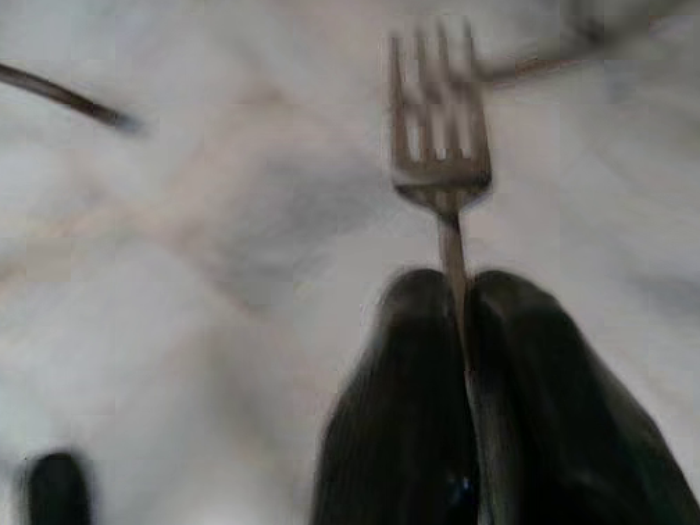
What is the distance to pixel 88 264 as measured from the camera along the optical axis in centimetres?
72.9

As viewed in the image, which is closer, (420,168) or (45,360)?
(420,168)

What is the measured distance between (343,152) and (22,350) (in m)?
0.476

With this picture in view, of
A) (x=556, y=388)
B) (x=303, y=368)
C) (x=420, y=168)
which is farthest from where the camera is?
(x=303, y=368)

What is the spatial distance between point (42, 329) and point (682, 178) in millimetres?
905

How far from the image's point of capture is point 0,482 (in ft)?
2.165

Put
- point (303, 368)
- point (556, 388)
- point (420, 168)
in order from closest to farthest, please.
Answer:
1. point (556, 388)
2. point (420, 168)
3. point (303, 368)

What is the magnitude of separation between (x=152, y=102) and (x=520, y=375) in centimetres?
86.3

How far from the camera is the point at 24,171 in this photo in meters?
0.799

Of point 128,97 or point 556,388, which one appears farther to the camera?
point 128,97

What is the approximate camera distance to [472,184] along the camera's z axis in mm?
123

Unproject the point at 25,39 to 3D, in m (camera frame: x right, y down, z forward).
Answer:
(-0.493, -0.340, 0.863)

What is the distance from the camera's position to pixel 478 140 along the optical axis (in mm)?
122

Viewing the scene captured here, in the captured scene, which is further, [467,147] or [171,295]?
[171,295]

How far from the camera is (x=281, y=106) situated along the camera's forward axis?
813 mm

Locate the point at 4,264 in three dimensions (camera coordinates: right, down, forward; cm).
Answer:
(-44.5, 0.2, 73.8)

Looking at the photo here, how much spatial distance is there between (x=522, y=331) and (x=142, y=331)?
2.249ft

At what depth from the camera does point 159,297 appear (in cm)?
70.5

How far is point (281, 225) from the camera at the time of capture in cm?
73.0

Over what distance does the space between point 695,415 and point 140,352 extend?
0.658m

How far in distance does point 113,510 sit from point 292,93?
1.917ft

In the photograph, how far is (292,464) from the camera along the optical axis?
63.8 cm

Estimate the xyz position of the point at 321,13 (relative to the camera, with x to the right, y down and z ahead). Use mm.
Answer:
(-43, -382, 846)
